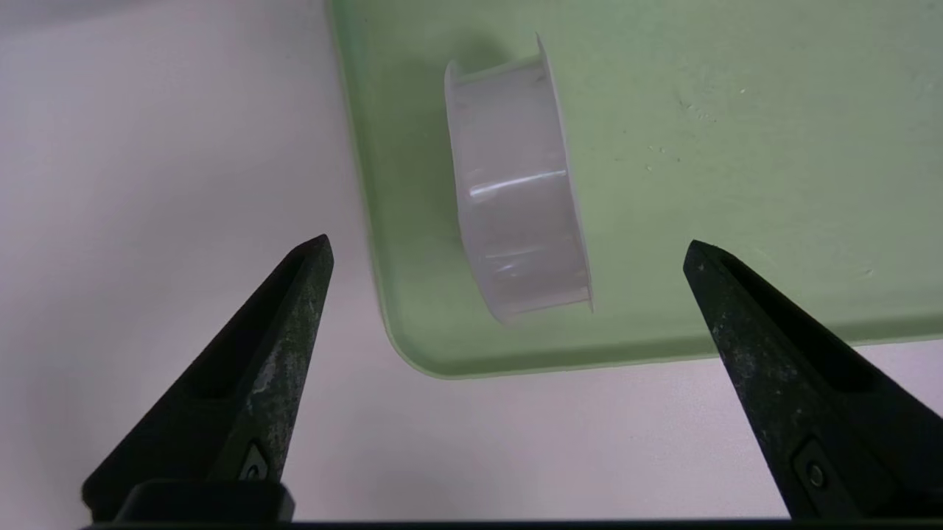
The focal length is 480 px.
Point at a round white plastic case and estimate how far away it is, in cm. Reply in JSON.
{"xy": [516, 199], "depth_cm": 14.0}
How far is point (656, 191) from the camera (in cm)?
23.1
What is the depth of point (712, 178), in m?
0.226
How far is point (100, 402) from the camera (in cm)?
29.5
